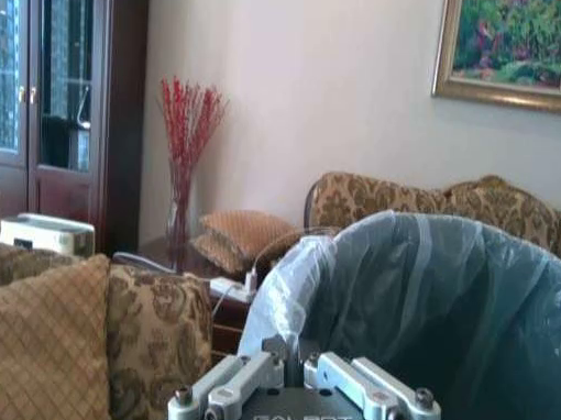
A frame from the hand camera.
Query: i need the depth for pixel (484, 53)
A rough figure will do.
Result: 7 ft
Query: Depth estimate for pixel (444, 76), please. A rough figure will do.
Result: 7 ft
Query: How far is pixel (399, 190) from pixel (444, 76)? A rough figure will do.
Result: 2 ft
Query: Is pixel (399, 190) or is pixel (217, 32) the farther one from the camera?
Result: pixel (217, 32)
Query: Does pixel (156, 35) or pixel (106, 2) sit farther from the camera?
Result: pixel (156, 35)
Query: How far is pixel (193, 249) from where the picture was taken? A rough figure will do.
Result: 7 ft
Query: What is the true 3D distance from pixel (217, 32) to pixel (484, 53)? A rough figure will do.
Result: 5 ft
